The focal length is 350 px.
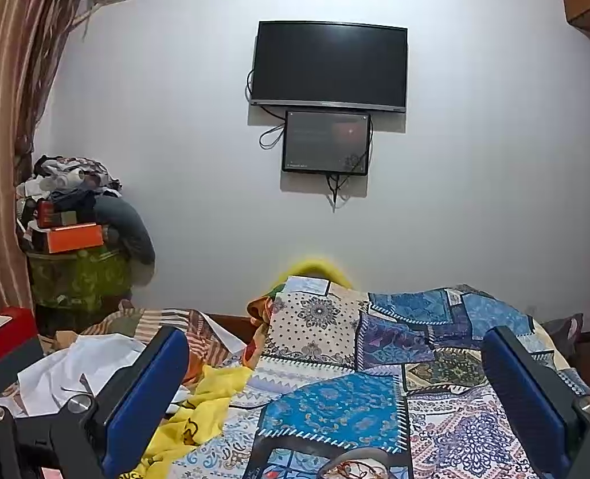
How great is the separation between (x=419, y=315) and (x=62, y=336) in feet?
3.627

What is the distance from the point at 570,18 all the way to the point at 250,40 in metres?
1.931

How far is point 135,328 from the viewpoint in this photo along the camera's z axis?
1143mm

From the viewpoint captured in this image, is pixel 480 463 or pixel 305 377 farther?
pixel 305 377

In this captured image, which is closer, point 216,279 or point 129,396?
point 129,396

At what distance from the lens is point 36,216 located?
1397mm

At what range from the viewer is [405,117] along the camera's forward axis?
1595mm

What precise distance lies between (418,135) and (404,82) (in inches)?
10.75

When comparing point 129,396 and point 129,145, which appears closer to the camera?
point 129,396

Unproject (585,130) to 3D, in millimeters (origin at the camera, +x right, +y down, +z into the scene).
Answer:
(1685, -642, 1469)

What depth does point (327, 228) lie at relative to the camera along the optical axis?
1735 millimetres

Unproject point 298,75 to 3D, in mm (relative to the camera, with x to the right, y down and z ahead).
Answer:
(2, -777, 1547)

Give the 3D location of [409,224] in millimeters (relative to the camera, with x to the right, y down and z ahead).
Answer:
(565, -75, 1688)

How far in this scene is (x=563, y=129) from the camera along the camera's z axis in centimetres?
149.1

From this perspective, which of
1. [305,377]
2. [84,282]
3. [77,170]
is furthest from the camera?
[77,170]

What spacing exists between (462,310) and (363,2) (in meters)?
1.563

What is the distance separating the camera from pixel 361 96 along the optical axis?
1535 mm

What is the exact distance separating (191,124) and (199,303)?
0.954 meters

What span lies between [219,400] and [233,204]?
49.31 inches

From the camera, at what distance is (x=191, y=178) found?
1756 mm

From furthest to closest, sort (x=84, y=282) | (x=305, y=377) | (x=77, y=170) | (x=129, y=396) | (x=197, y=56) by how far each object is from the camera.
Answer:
(x=197, y=56), (x=77, y=170), (x=84, y=282), (x=305, y=377), (x=129, y=396)

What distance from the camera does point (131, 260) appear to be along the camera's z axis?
6.012 ft

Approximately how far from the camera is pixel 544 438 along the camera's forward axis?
6.3cm
